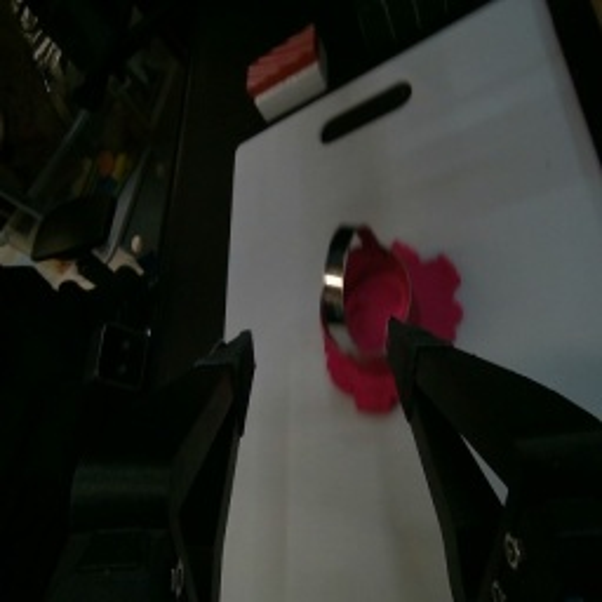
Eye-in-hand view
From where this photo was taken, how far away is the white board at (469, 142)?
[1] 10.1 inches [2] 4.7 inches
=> [1]
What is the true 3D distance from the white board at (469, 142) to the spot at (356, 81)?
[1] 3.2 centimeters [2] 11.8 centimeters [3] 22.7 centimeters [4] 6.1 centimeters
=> [2]
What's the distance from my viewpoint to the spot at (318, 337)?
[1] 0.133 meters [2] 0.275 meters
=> [2]
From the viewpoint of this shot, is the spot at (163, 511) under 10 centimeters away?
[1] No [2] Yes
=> [2]
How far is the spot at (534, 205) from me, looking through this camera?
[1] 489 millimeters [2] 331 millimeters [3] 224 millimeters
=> [3]
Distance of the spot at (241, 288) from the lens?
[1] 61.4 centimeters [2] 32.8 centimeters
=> [2]
